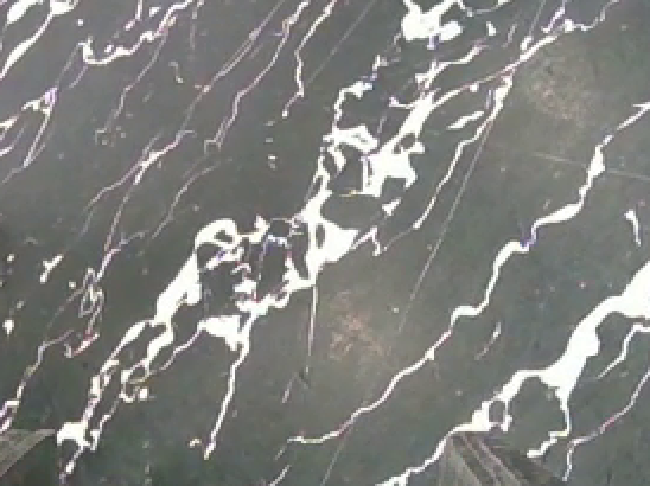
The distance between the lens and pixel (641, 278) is 26.1 centimeters.
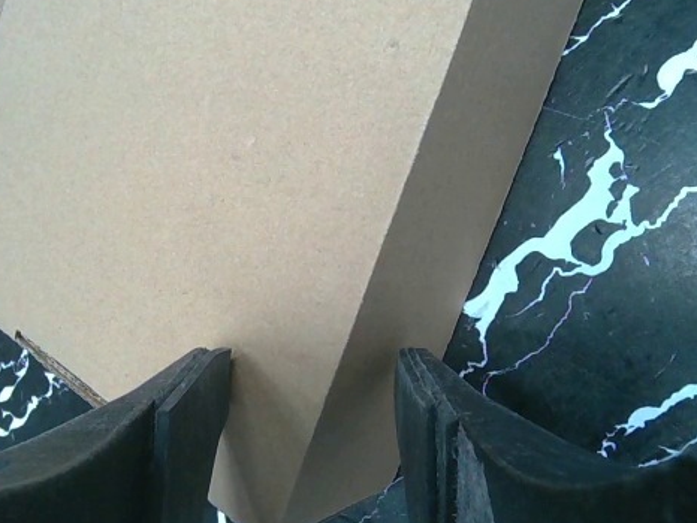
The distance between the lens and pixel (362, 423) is 15.0 centimeters.
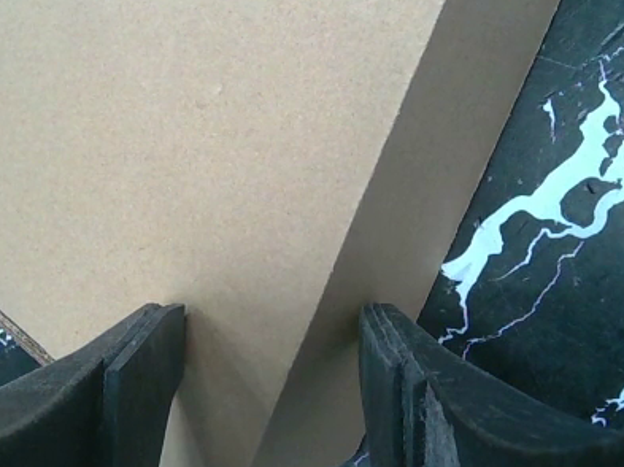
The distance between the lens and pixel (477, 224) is 17.4 centimeters.
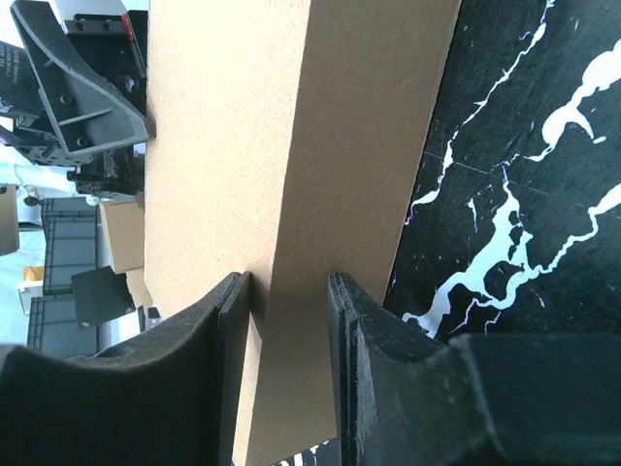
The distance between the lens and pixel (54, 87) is 25.4 centimeters.
